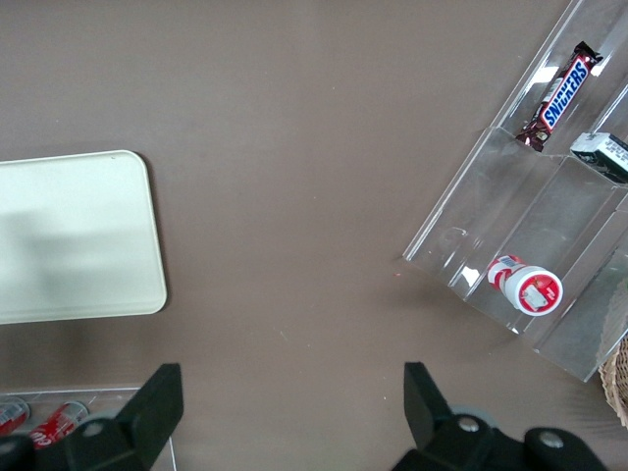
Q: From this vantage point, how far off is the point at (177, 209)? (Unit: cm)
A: 59.6
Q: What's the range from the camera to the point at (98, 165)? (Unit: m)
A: 0.591
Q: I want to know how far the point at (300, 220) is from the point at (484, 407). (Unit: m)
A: 0.425
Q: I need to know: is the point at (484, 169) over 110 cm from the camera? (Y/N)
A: N
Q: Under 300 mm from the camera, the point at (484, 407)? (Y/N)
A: N
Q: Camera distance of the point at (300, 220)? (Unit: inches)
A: 23.2
